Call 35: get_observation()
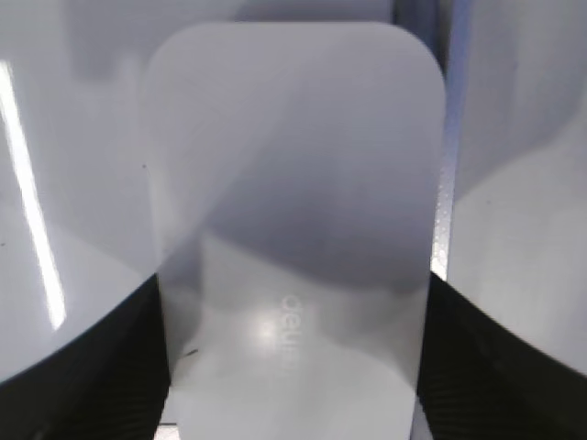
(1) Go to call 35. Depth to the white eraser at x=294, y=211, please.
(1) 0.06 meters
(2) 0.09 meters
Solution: 2
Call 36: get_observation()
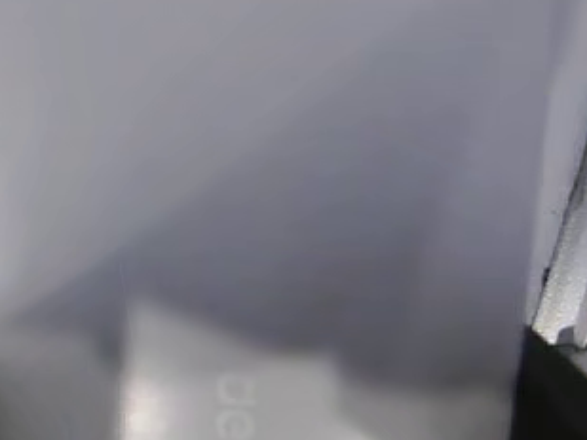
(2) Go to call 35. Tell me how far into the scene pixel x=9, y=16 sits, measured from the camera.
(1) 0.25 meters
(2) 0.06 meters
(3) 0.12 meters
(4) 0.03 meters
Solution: 3
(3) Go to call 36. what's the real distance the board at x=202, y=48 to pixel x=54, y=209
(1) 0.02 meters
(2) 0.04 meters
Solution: 1
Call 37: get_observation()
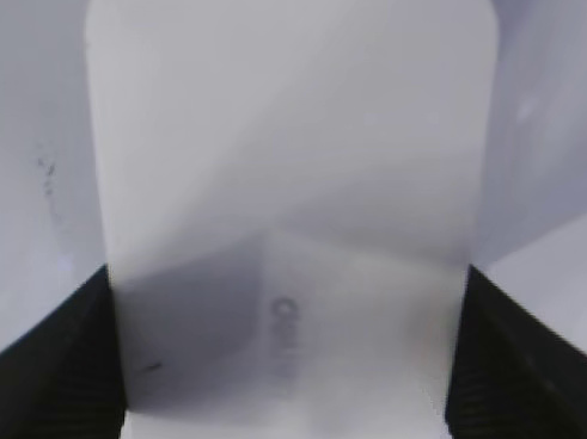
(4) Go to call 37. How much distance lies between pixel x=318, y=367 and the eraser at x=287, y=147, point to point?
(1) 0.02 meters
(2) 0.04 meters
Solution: 2
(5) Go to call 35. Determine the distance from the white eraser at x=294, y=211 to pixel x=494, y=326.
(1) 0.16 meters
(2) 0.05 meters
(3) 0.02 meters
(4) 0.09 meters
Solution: 2
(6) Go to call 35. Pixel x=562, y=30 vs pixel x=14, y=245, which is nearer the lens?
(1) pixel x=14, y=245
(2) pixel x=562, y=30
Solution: 2
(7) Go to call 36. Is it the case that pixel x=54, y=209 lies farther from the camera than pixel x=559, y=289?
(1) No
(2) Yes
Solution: 1
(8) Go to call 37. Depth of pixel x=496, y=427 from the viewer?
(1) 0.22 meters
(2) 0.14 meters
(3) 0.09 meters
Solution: 3
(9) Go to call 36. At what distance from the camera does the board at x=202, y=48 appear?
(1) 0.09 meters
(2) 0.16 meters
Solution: 1
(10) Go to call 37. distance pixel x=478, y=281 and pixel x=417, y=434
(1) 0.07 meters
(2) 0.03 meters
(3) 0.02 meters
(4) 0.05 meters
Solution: 2
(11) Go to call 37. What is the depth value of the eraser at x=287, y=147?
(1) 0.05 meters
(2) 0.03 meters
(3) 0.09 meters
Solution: 3
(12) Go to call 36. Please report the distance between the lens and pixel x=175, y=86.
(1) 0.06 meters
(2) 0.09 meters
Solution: 2
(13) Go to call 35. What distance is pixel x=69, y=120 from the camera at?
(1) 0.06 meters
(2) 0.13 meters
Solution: 2
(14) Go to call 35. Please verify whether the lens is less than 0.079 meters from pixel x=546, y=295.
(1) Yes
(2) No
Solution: 2
